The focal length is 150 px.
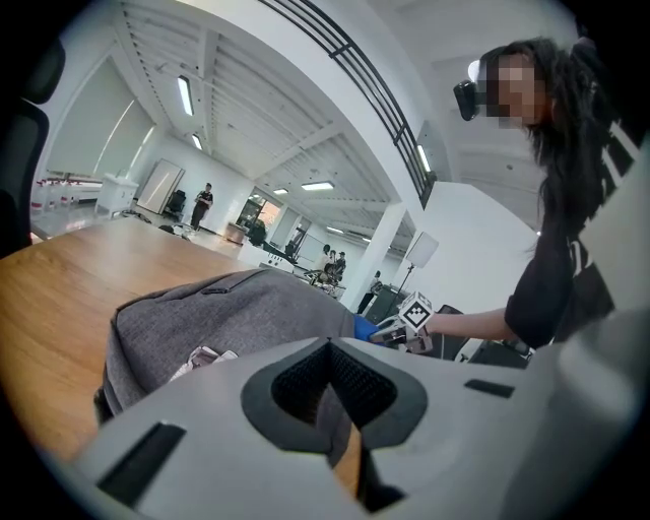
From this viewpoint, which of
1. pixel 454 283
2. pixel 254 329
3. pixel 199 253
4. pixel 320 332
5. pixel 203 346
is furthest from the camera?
pixel 454 283

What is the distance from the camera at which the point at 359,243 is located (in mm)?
4544

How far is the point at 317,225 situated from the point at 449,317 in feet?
15.39

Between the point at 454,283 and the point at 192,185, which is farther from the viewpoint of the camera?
the point at 192,185

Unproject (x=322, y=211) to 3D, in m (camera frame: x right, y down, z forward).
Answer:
(-0.166, -1.565, 4.725)

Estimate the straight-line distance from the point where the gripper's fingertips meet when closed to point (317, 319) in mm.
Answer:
129

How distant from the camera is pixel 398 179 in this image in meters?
2.11

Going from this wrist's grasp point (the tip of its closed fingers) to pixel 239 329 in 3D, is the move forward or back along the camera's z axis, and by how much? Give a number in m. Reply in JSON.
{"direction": "forward", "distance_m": 0.046}

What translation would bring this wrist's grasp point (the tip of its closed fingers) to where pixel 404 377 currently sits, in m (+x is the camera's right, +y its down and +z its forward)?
(0.028, 0.001, -0.053)

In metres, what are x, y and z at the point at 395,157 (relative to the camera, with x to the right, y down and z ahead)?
(1.028, -1.567, 1.960)

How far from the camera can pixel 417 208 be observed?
2.74 meters

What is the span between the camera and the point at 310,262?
471.8cm

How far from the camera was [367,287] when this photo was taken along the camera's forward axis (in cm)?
249.2

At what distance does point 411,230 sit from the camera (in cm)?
303.8

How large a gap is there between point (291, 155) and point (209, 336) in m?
3.35

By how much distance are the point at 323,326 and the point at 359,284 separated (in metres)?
2.29

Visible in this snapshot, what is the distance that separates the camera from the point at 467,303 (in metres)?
1.90

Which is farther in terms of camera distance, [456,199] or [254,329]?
[456,199]

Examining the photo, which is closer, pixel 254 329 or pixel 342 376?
pixel 342 376

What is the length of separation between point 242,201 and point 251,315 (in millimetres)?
5709

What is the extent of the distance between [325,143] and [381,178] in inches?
41.75

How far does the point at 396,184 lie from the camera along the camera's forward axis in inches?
82.59

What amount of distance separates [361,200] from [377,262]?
5.827 feet

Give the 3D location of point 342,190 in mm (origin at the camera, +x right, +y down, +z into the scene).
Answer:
(349, -1640, 3360)

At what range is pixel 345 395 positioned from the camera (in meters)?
0.08

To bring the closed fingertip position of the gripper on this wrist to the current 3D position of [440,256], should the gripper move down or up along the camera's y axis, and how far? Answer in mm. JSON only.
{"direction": "up", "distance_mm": 137}

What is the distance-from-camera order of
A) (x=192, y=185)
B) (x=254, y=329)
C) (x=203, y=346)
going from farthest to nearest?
(x=192, y=185) > (x=254, y=329) > (x=203, y=346)
